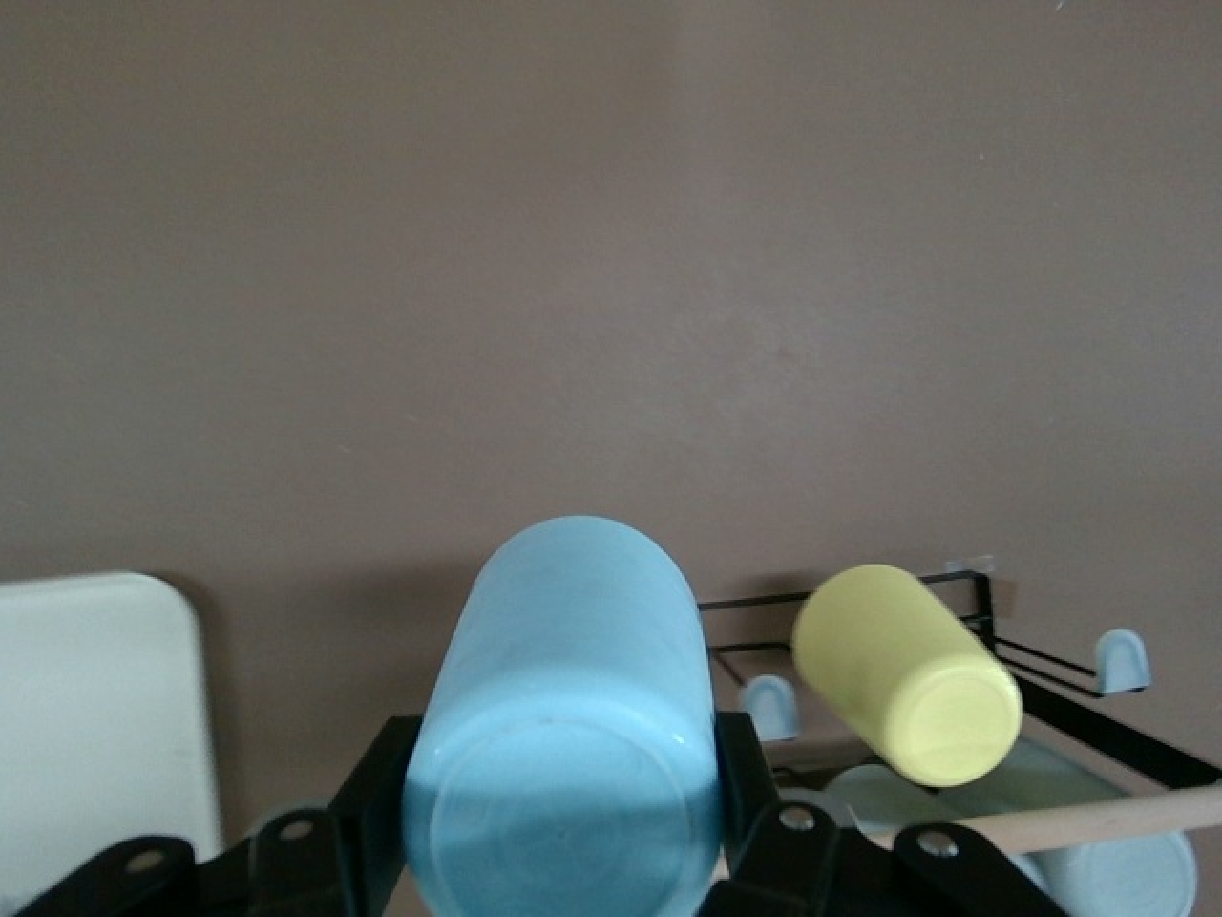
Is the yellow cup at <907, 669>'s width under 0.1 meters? yes
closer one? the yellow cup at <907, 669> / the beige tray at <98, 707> yellow cup
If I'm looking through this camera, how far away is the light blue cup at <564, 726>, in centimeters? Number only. 12.6
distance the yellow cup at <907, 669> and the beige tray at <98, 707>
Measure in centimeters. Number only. 41.6
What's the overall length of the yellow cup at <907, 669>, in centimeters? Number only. 10.3
